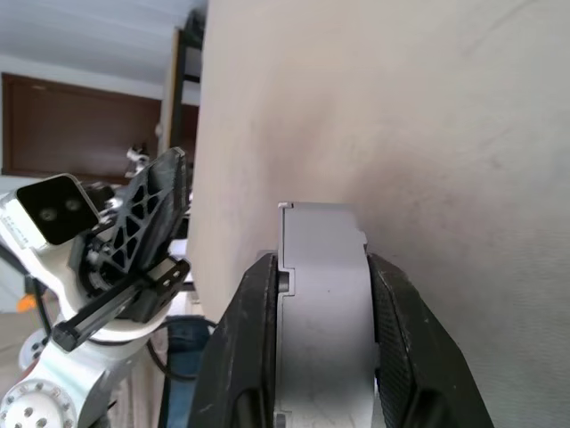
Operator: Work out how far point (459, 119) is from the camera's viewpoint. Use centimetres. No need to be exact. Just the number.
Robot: 11
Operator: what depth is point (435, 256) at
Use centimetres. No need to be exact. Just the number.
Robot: 11
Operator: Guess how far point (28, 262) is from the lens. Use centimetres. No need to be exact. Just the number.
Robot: 19
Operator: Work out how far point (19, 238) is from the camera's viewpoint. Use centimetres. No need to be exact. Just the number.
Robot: 19
